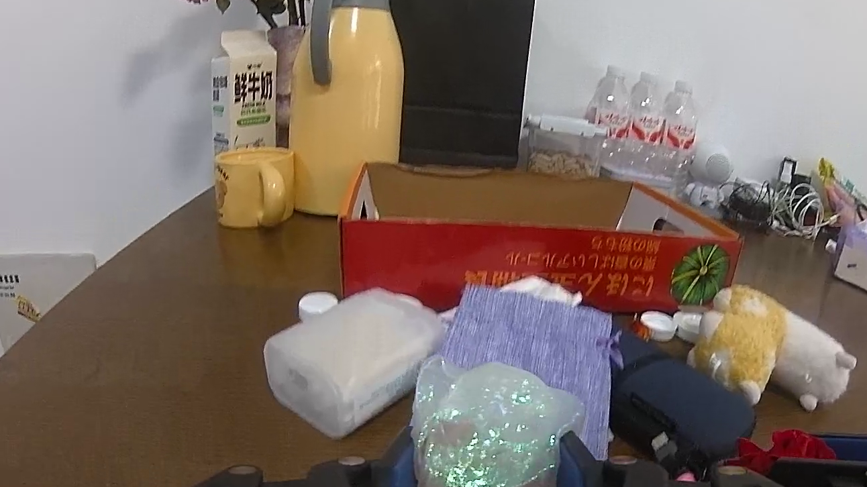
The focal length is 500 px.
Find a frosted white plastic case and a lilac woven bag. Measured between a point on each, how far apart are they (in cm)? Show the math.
Frosted white plastic case: at (352, 358), depth ≈ 24.4 cm
Lilac woven bag: at (533, 338), depth ≈ 28.3 cm
Difference in the image plane ≈ 9.4 cm
Depth difference = 28.3 - 24.4 = 3.9 cm
Distance = √(difference in the image plane² + depth difference²) = √(9.4² + 3.9²) = 10.2 cm
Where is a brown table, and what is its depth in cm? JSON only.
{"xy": [124, 371], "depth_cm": 26.0}
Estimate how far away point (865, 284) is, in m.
0.579
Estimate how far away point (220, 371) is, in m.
0.277
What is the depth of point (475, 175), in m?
0.552
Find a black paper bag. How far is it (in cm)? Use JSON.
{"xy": [463, 70], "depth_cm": 64.4}
